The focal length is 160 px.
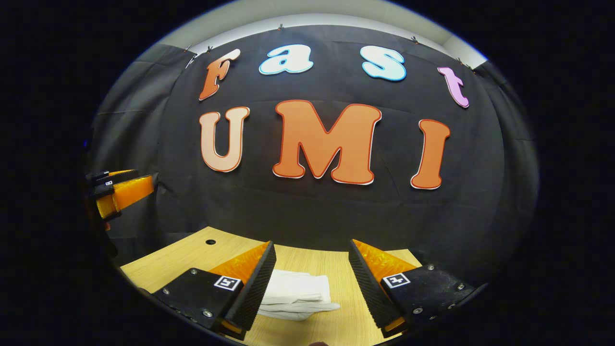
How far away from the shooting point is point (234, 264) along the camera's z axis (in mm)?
97

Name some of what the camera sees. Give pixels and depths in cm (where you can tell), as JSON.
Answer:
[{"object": "trousers", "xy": [295, 300]}, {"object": "black cloth wall", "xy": [312, 211], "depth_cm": 60.8}]

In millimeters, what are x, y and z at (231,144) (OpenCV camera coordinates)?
(-342, -163, 609)

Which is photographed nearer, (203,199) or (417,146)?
(417,146)

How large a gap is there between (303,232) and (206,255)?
0.495 metres

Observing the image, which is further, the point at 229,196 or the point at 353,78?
the point at 229,196

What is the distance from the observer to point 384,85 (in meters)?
0.452

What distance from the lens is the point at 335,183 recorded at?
564 mm

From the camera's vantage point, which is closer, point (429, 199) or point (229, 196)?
point (429, 199)

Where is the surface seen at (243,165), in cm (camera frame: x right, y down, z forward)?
(-28.1, -5.7, 62.0)

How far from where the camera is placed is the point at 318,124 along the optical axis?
1.736 ft

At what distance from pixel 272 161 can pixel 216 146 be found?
1.043ft

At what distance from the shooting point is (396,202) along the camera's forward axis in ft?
1.756

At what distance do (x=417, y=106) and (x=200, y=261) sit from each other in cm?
118.3

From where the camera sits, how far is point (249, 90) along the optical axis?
0.547 meters

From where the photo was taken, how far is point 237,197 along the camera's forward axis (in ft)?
2.169

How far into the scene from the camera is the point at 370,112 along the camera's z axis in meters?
0.486

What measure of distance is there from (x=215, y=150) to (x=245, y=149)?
189 millimetres
